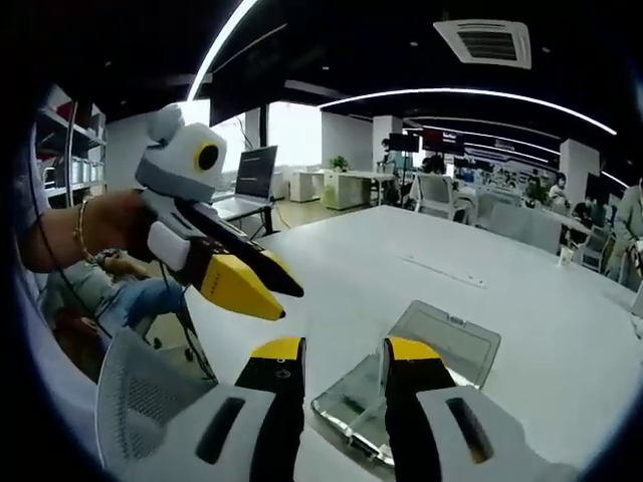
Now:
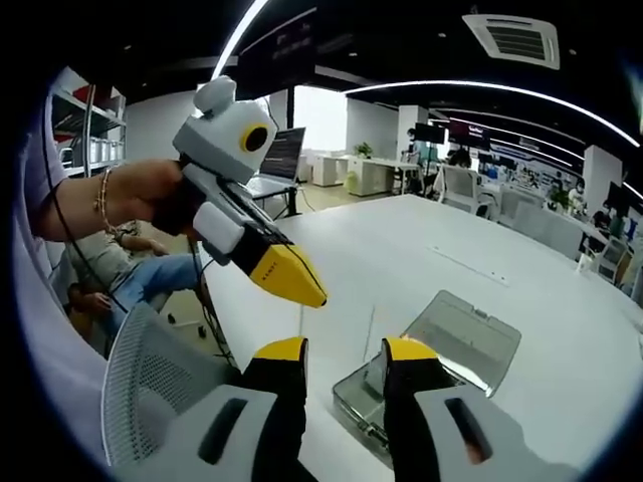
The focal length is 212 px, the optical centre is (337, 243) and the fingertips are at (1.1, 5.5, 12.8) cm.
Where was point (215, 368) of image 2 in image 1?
[200, 388]
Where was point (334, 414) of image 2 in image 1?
[315, 427]
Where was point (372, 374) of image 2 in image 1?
[350, 386]
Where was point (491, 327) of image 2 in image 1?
[468, 333]
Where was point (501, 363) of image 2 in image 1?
[482, 366]
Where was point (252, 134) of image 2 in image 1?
[203, 153]
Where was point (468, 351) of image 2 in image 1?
[447, 357]
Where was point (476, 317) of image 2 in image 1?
[452, 324]
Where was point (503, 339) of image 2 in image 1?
[482, 343]
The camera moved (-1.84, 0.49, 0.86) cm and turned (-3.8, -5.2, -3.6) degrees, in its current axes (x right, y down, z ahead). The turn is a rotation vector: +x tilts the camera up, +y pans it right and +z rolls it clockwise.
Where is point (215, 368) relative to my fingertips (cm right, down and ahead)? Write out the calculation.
Match in image 1: (200, 388)
Lens distortion: too large to triangulate
Depth ≈ 22.1 cm
Right of the camera ≈ -17.1 cm
Down from the camera ≈ 17.3 cm
From the fingertips = (right, down, depth) - fingertips = (-17.1, 17.3, 22.1) - (1.1, 5.5, 12.8) = (-18.2, 11.8, 9.3) cm
Is that point where the fingertips would close? no
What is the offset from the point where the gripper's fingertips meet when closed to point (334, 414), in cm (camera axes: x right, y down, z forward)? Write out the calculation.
Match in image 1: (315, 427)
Lens distortion: too large to triangulate
Depth ≈ 19.9 cm
Right of the camera ≈ -0.5 cm
Down from the camera ≈ 21.1 cm
From the fingertips = (right, down, depth) - fingertips = (-0.5, 21.1, 19.9) - (1.1, 5.5, 12.8) = (-1.6, 15.6, 7.1) cm
Is that point where the fingertips would close? no
